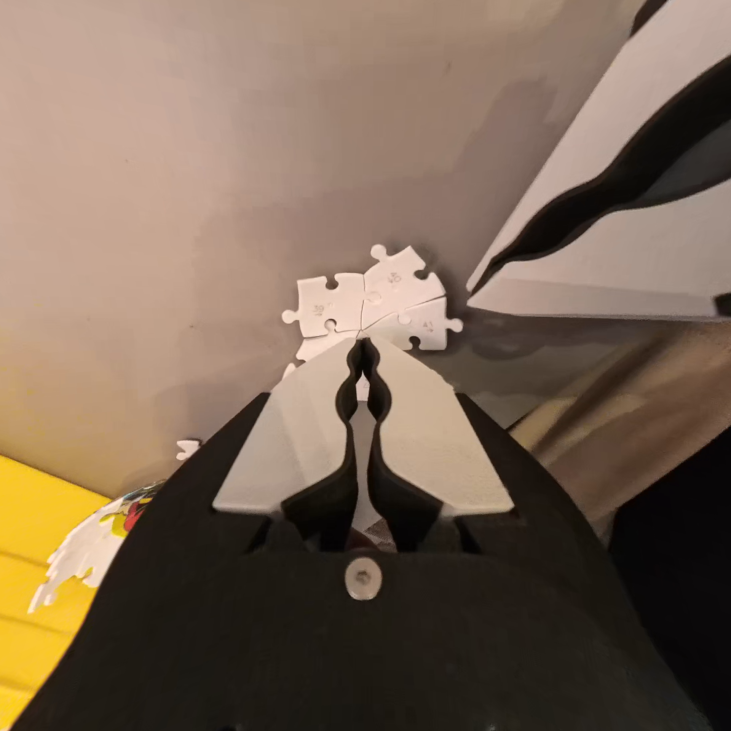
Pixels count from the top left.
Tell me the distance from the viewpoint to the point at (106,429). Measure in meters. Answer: 0.191 m
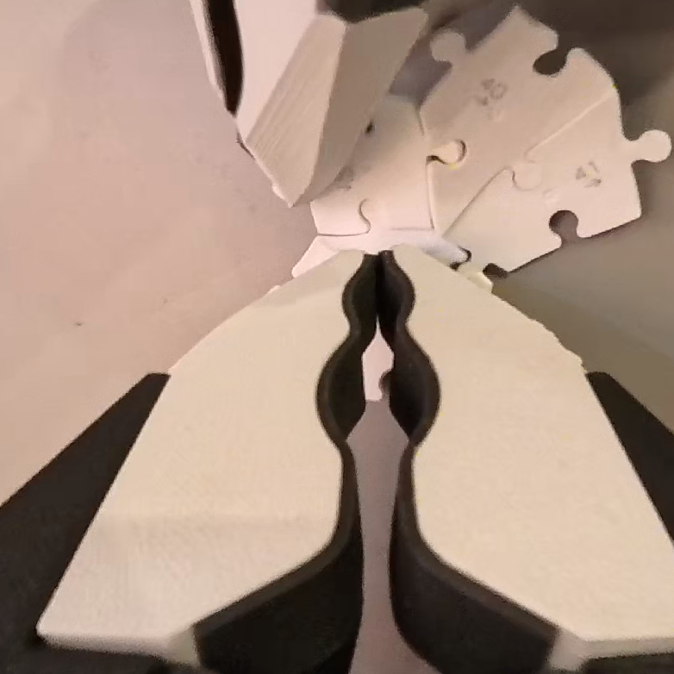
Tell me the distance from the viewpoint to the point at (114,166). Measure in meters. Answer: 0.163 m
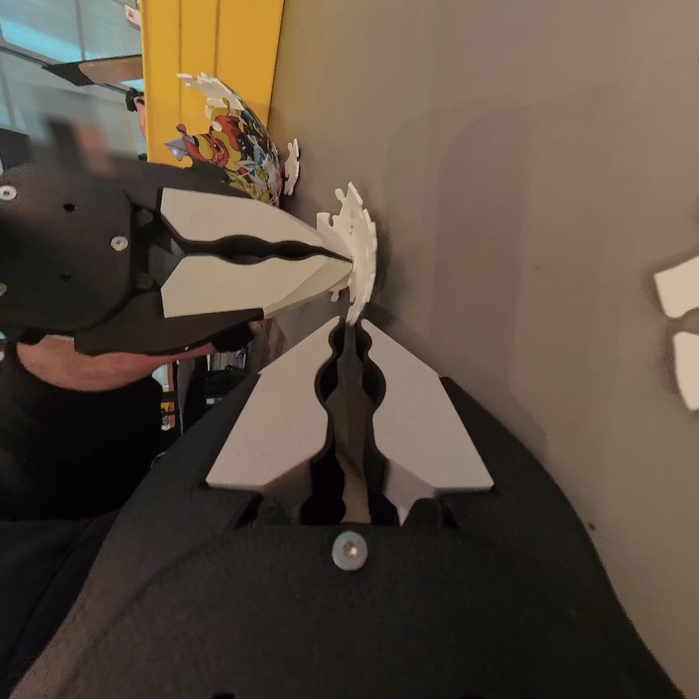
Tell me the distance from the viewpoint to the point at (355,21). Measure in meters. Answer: 0.161 m
